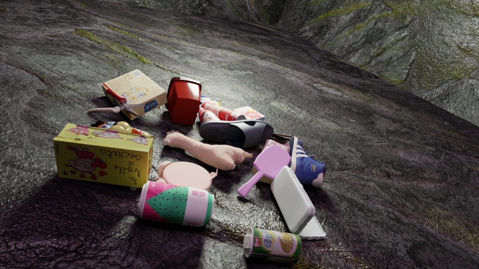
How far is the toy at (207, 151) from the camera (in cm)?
109.9
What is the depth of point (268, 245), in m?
0.754
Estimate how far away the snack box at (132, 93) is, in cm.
124.9
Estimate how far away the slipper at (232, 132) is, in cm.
118.2
